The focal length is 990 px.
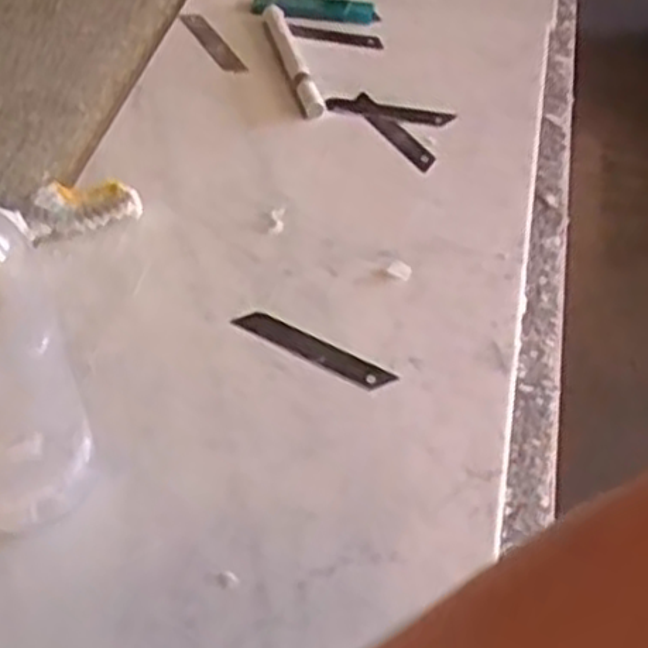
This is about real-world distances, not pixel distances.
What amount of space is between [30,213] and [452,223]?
267 mm

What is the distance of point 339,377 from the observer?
543 mm

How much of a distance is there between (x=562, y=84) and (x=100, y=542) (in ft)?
1.69

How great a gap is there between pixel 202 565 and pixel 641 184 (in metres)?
1.50

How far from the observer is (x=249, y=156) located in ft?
2.25

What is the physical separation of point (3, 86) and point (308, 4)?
0.829 ft

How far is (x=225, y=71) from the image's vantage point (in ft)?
2.48

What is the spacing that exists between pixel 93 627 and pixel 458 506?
0.598 feet

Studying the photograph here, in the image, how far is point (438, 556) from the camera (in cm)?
46.8

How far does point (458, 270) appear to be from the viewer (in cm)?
60.6

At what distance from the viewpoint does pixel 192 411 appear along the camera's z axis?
1.720 ft

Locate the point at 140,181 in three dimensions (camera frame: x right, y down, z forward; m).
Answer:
(-0.123, -0.095, 0.660)

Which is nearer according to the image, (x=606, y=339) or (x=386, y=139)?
(x=386, y=139)

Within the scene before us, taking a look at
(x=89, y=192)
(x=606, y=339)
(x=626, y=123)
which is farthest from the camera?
(x=626, y=123)

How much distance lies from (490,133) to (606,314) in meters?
1.04

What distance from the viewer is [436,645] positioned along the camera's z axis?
277mm

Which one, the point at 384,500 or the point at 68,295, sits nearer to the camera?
the point at 384,500

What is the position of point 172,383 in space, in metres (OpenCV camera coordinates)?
(-0.082, 0.032, 0.537)

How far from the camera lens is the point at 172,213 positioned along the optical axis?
0.64m

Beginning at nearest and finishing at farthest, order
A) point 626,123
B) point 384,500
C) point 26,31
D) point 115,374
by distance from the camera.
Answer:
point 384,500 < point 115,374 < point 26,31 < point 626,123

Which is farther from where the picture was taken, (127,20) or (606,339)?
(606,339)

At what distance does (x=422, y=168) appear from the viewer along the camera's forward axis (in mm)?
679

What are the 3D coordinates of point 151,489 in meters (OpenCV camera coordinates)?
(-0.086, 0.082, 0.488)
